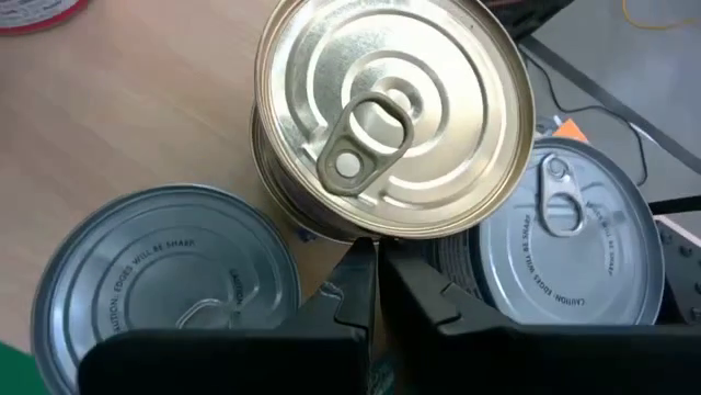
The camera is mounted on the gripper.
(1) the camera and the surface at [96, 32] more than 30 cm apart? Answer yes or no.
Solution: no
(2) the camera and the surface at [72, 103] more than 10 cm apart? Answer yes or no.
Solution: yes
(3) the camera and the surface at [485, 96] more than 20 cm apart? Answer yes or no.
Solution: no
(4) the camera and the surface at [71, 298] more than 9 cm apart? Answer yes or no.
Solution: yes
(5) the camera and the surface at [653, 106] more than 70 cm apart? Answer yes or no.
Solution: yes
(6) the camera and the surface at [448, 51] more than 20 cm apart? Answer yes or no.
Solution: no
